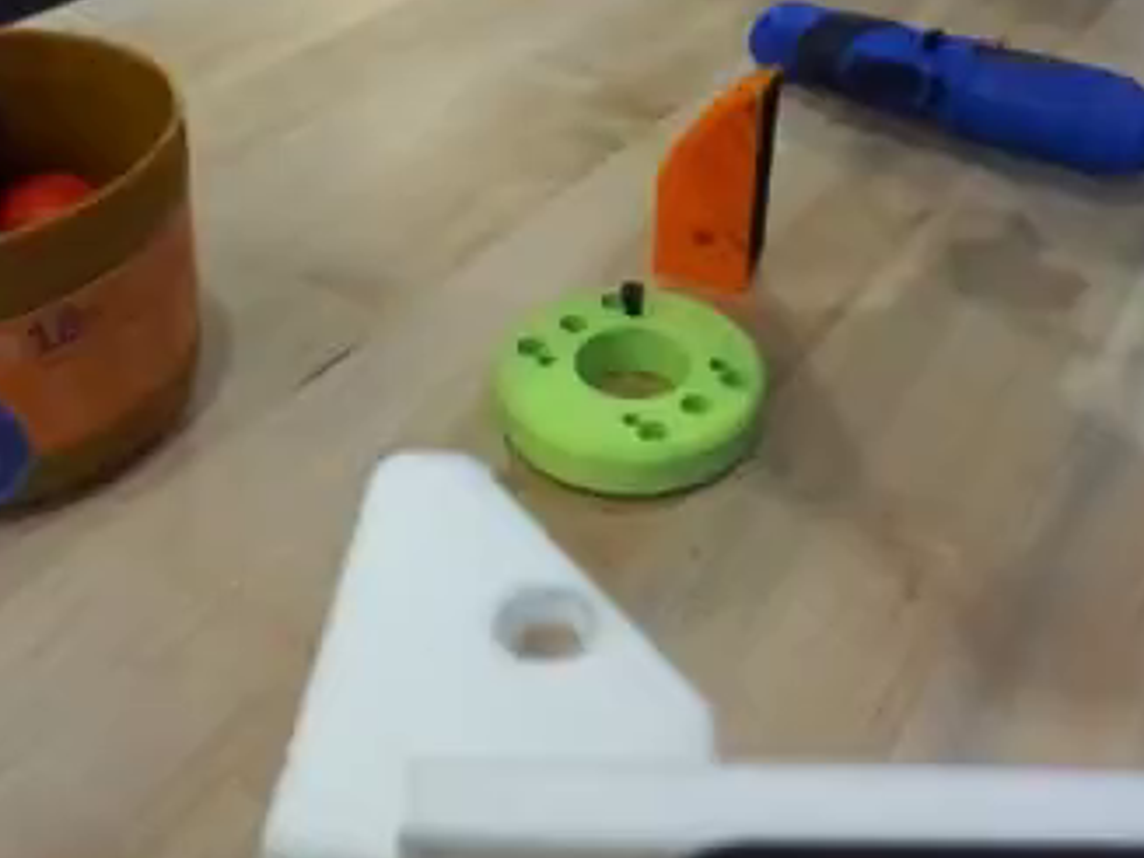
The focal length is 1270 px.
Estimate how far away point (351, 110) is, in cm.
59.4
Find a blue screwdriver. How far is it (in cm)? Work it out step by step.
Position in the image: (1051, 110)
Edges: (972, 141), (999, 47)
Size in the image = √((999 - 972)² + (141 - 47)²) = 98 px
Physical size ≈ 4.4 cm
Depth = focal length × physical size / size in the image = 1270 × 4.4 / 98 = 57.0 cm
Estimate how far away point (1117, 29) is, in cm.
72.4
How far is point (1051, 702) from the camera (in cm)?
34.8
